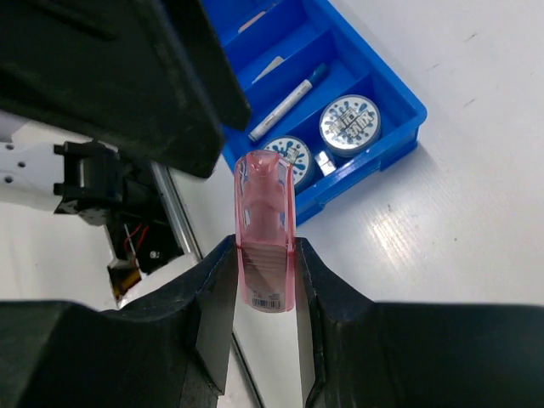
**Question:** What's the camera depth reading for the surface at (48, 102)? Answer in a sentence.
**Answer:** That's 0.072 meters.

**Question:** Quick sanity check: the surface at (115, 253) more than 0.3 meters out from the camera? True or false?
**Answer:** True

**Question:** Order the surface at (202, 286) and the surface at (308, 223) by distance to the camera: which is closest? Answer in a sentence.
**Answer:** That would be the surface at (202, 286).

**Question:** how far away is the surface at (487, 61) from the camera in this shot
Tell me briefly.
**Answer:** Roughly 0.390 meters from the viewpoint.

